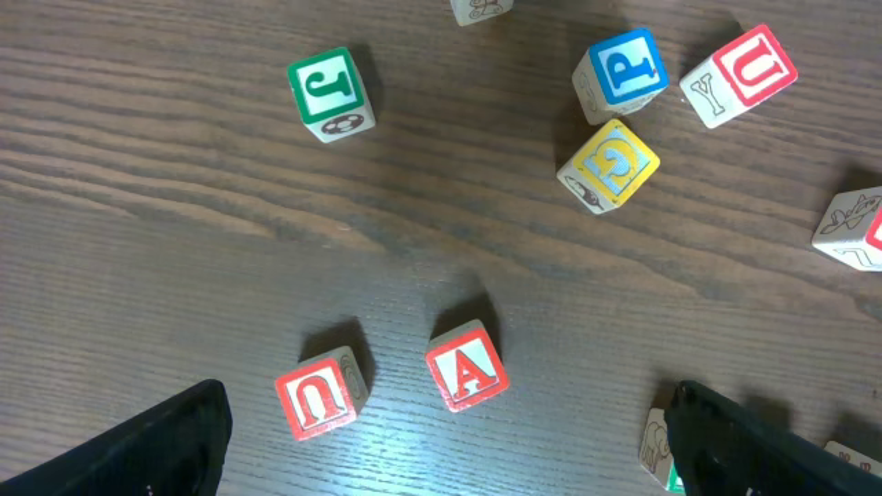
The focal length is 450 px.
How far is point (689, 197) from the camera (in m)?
0.229
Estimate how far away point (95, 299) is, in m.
0.233
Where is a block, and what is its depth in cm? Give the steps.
Location: (749, 70)
Endpoints: (720, 50), (755, 105)
Size in the image = √((755 - 720)² + (105 - 50)²) = 65 px
Physical size ≈ 2.9 cm
Depth = focal length × physical size / size in the image = 450 × 2.9 / 65 = 20.1 cm
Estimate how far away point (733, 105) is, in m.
0.206
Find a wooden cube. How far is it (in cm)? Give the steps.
Location: (613, 164)
Endpoints: (580, 198), (638, 139)
Size in the image = √((638 - 580)² + (198 - 139)²) = 83 px
Physical size ≈ 3.6 cm
Depth = focal length × physical size / size in the image = 450 × 3.6 / 83 = 19.5 cm
